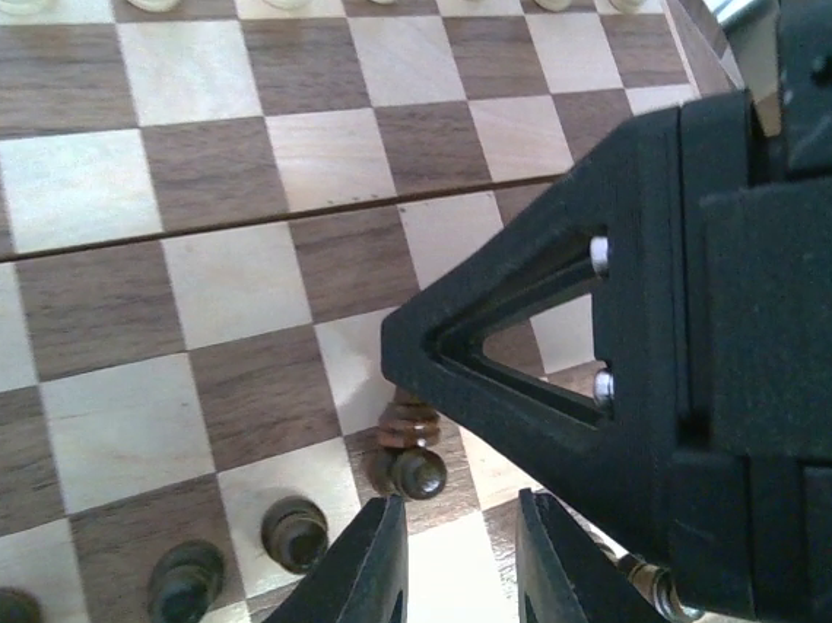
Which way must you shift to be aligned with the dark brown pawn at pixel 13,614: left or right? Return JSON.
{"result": "left"}
